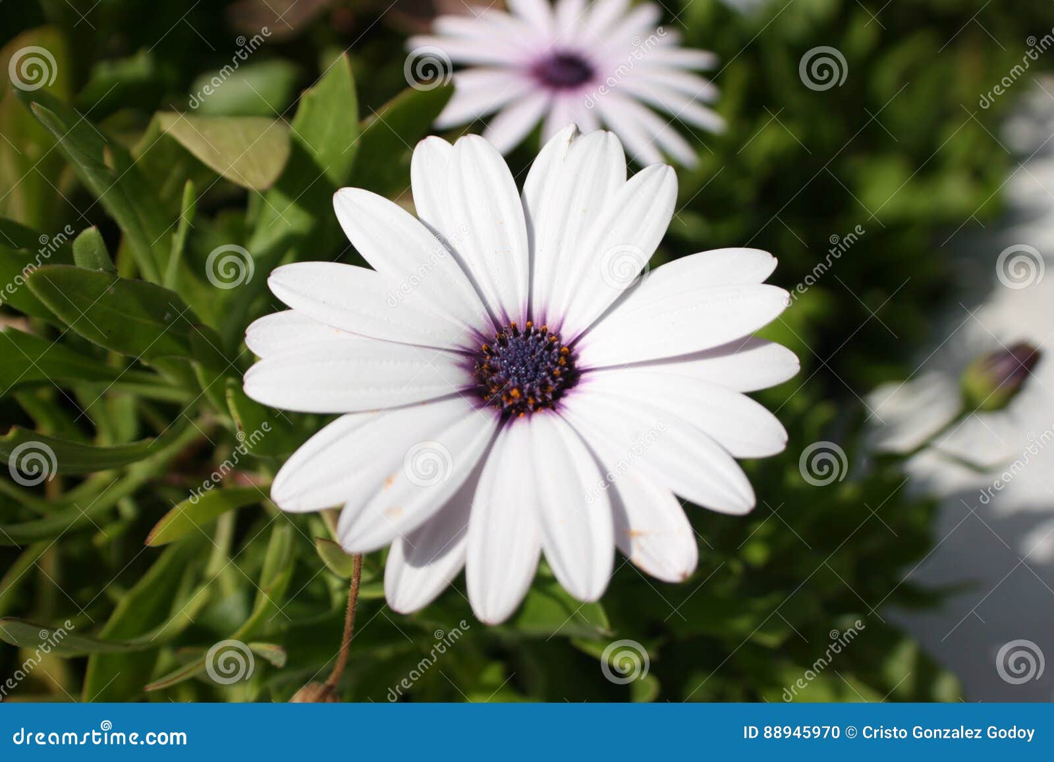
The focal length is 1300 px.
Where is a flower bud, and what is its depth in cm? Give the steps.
Location: (997, 377)
Opposite edges: (966, 402), (1034, 347)
Size in the image = sqrt((1034 - 966)^2 + (402 - 347)^2) = 87 px
True size ≈ 1.3 cm
Distance from the camera = focal length * true size / size in the image = 1300 * 1.3 / 87 = 19.4 cm
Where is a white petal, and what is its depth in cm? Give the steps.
Location: (354, 377)
Opposite edges: (245, 382), (468, 371)
Size in the image = sqrt((468 - 245)^2 + (382 - 371)^2) = 223 px
True size ≈ 2.5 cm
Distance from the camera = focal length * true size / size in the image = 1300 * 2.5 / 223 = 14.6 cm
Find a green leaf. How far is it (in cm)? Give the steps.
Location: (107, 179)
Opposite edges: (43, 93), (166, 261)
Size in the image = sqrt((166 - 43)^2 + (261 - 93)^2) = 208 px
True size ≈ 2.8 cm
Distance from the camera = focal length * true size / size in the image = 1300 * 2.8 / 208 = 17.5 cm
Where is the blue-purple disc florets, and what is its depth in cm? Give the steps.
Location: (524, 370)
Opposite edges: (477, 381), (574, 358)
Size in the image = sqrt((574 - 477)^2 + (381 - 358)^2) = 100 px
True size ≈ 1.3 cm
Distance from the camera = focal length * true size / size in the image = 1300 * 1.3 / 100 = 16.9 cm
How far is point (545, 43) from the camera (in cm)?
24.9
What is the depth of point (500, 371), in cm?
16.3
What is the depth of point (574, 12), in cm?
25.4
